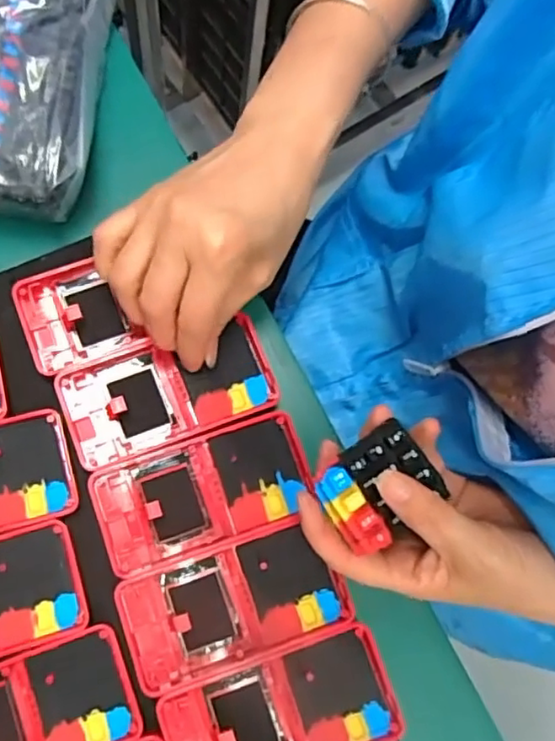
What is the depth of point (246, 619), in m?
0.333
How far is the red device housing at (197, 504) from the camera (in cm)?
35.4
